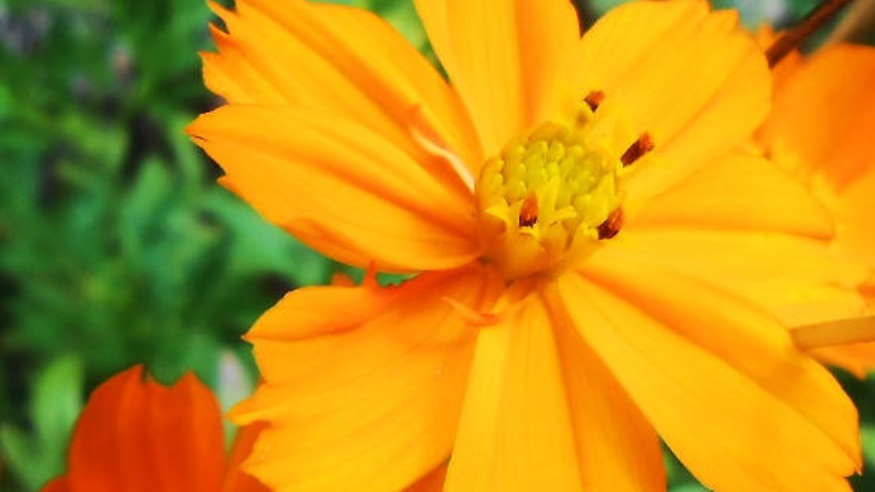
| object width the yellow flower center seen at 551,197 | 1.1 cm |
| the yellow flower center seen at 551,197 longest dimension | 1.6 cm |
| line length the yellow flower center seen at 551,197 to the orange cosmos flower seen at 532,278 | 0.8 cm |
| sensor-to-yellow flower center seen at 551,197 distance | 14.9 cm |
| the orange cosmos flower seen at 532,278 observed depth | 15.3 cm |
